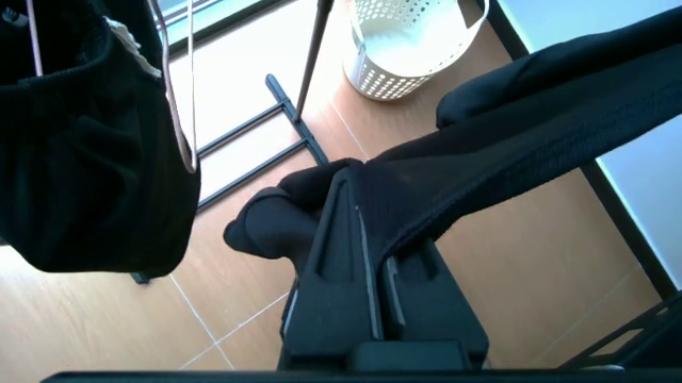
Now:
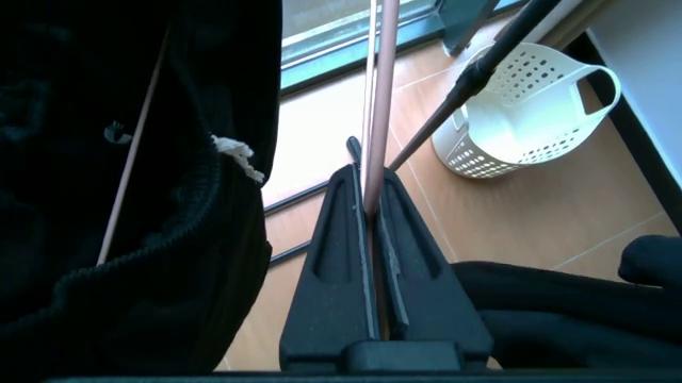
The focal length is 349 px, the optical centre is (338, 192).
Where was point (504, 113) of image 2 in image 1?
[407, 39]
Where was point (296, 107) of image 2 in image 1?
[210, 51]
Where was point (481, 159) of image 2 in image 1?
[382, 77]
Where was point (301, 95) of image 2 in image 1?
[213, 38]
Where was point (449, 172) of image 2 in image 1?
[362, 98]
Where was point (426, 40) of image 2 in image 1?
out of view
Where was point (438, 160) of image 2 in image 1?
[352, 87]
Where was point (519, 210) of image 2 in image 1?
[427, 125]
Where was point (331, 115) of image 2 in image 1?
[246, 55]
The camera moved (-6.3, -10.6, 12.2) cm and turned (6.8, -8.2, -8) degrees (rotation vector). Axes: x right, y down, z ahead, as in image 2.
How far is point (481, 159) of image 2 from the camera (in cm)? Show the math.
Match in image 1: (382, 77)
Lens distortion: small
Without the rotation = (382, 77) rotated by (-6.8, 8.2, 8) degrees = (445, 129)
Parallax in x = 445 - 481 = -36 px
Pixels from centre = 445 - 338 = 107 px
Depth = (focal length * move right - pixels from centre * move ahead) / parallax = (349 * (-6.3) - 107 * 12.2) / (-36) = (-2198.7 - 1305.4) / (-36) = -3504.1 / (-36) = 97.3 cm
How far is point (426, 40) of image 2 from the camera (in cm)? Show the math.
Match in image 1: out of view, so can't triangulate
Estimated depth ~ 132.9 cm
